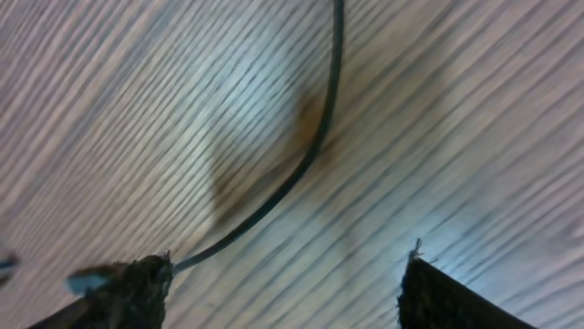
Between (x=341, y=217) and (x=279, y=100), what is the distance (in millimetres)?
64

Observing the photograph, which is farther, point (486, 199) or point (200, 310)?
point (200, 310)

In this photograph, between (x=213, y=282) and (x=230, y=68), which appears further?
(x=213, y=282)

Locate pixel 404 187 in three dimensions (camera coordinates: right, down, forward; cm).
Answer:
(5.4, 1.2, 13.9)

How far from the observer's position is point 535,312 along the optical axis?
14.8 centimetres

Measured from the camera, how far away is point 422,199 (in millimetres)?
140

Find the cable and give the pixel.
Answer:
(329, 109)

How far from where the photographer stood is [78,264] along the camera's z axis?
164 millimetres

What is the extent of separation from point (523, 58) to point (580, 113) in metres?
0.035

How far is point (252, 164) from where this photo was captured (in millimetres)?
143

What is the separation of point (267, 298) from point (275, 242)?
3.3 cm

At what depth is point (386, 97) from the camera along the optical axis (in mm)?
131

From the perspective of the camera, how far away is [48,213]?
0.158 metres

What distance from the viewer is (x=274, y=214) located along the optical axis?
5.81 inches

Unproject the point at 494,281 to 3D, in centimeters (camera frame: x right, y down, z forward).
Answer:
(10.2, 5.9, 14.6)

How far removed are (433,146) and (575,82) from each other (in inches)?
2.43

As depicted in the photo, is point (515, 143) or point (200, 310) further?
point (200, 310)

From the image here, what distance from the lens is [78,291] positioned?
0.167 metres
